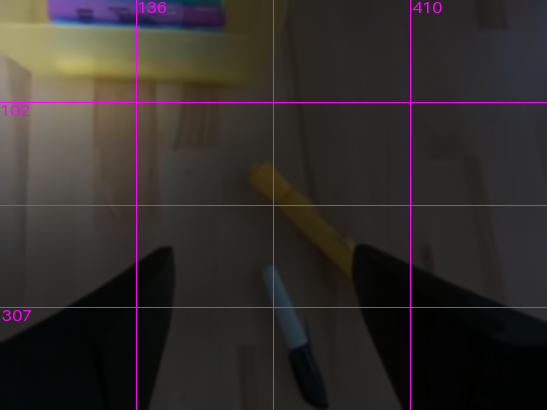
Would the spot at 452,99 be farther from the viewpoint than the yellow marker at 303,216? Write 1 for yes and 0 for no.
1
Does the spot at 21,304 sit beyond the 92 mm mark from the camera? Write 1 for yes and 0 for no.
1
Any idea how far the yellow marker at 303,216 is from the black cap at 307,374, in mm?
roughly 92 mm
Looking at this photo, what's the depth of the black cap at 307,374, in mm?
Around 217 mm.
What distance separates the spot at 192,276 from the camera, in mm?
Approximately 230 mm.
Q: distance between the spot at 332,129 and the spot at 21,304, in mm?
approx 231 mm
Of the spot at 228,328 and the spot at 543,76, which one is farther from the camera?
The spot at 543,76 is the farther one.
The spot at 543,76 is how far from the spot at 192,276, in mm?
It comes to 288 mm.
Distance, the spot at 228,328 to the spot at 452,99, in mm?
Somewhere around 221 mm.
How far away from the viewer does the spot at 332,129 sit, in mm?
It's 260 mm away.
